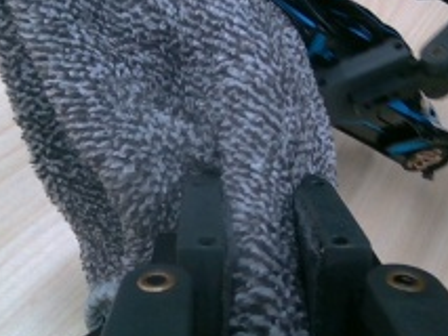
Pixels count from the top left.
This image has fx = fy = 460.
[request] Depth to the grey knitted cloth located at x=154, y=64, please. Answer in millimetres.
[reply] The grey knitted cloth located at x=154, y=64 sits about 112 millimetres away.
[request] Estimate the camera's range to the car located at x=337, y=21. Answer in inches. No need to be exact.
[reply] Maybe 7 inches.
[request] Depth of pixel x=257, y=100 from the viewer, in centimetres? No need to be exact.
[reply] The depth is 10 centimetres.
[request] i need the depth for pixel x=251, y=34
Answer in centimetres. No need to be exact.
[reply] It's 11 centimetres away.
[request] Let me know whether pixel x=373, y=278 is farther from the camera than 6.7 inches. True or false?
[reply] false
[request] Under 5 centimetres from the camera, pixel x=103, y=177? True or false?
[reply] false
